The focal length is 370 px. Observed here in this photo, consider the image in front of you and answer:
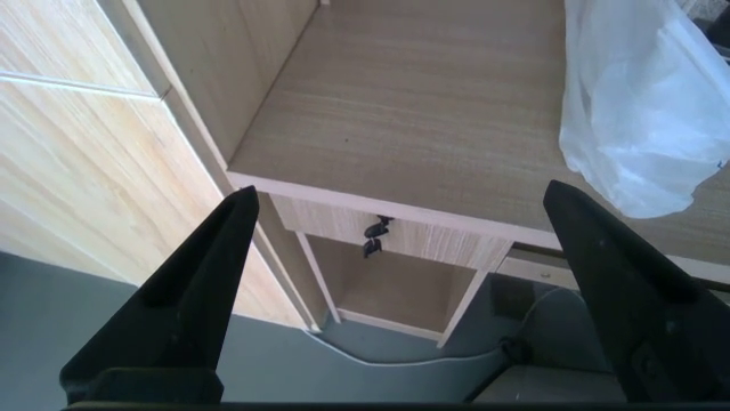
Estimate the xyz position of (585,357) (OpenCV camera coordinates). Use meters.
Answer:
(0.543, 0.356, 0.910)

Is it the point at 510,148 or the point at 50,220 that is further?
the point at 50,220

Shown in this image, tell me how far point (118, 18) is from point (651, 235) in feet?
1.503

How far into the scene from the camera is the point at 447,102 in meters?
0.431

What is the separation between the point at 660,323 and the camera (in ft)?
0.255

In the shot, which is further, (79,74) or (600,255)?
(79,74)

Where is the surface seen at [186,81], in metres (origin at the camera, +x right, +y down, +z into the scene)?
(-0.147, -0.108, 0.305)

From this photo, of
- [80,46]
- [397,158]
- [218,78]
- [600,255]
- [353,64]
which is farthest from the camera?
[353,64]

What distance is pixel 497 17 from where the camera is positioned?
0.522 m

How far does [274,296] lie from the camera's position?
70.1 centimetres

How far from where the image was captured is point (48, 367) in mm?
957

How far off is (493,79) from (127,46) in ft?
1.243

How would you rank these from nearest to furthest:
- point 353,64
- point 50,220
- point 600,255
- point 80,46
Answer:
point 600,255 → point 80,46 → point 353,64 → point 50,220

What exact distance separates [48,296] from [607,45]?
1.395 m

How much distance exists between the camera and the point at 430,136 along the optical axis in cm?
40.3

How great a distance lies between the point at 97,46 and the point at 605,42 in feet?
1.354

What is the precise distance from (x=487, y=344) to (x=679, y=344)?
3.117ft

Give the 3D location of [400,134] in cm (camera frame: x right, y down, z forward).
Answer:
(4.0, -8.5, 40.7)

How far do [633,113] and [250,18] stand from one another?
1.186 feet

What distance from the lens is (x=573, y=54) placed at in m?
0.400

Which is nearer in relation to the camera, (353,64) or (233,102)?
(233,102)

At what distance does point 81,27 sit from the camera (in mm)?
250

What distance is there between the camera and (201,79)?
0.323 meters
